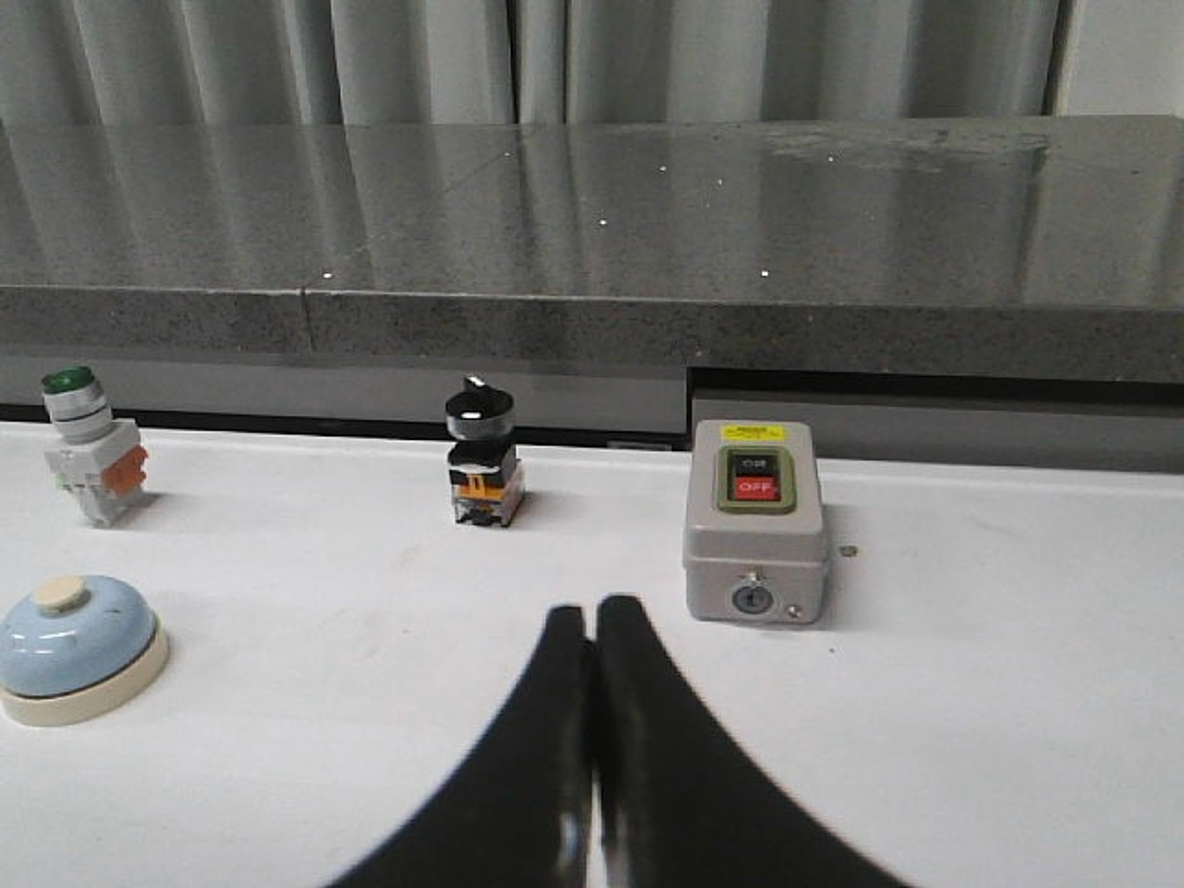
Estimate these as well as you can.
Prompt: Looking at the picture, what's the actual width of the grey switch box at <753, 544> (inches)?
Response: 2.2 inches

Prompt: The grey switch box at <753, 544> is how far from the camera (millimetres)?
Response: 373 millimetres

